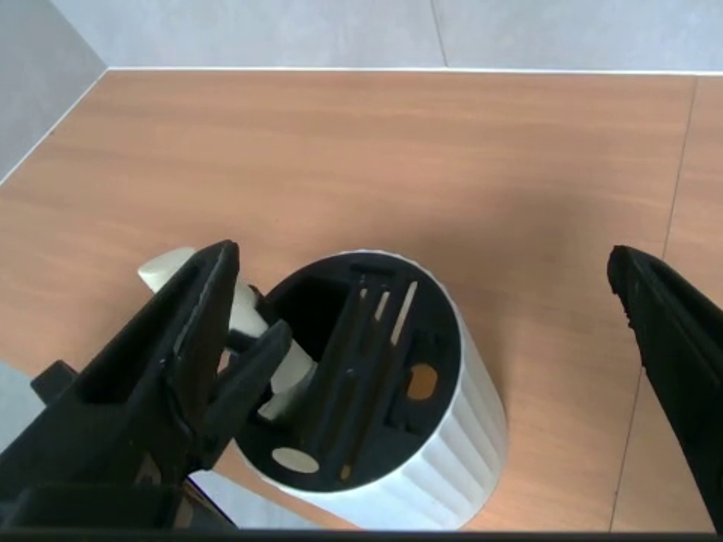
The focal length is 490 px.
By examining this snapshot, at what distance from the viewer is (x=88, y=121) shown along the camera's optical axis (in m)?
0.98

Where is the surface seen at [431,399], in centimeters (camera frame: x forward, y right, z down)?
(25.8, 3.7, 6.8)

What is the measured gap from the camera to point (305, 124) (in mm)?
745

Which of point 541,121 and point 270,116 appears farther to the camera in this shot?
point 270,116

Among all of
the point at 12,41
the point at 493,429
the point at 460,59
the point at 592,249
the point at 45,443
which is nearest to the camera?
the point at 45,443

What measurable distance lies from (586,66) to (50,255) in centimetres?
80.9

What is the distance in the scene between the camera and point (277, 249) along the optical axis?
61.3 centimetres

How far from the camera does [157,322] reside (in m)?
0.09

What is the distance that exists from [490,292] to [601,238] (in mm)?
122

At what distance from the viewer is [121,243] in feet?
2.40

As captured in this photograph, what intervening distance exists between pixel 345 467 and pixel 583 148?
1.485 feet

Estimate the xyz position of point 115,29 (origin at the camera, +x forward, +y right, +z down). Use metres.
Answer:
(0.919, -0.450, -0.443)

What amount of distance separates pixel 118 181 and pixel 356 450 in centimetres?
74.4

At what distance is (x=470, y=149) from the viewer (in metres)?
0.59

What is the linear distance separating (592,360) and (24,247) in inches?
33.73

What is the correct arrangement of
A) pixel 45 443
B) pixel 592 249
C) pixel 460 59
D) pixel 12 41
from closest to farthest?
pixel 45 443 → pixel 592 249 → pixel 460 59 → pixel 12 41

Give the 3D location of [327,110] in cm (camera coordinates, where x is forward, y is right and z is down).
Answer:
(74.1, -5.1, -24.1)

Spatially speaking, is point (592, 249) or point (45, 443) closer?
point (45, 443)

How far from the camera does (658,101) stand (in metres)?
0.53

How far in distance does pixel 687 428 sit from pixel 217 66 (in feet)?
3.06

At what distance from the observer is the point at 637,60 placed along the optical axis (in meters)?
0.53

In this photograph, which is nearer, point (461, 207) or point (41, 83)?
point (461, 207)

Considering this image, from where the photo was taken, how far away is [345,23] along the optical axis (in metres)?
0.67
